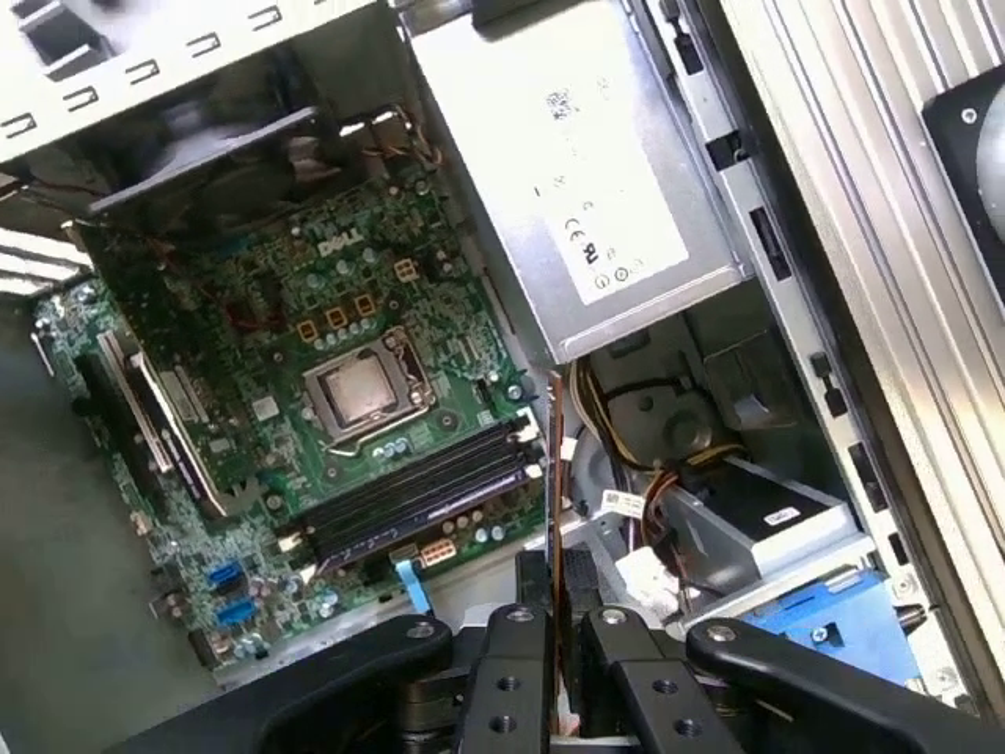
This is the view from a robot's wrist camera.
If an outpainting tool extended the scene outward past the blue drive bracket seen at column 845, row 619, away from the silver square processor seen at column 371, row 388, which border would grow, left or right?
right
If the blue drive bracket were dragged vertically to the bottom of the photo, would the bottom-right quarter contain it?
yes
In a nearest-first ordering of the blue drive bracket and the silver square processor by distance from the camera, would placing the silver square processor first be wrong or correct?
wrong
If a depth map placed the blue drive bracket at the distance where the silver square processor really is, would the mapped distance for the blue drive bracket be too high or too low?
too high
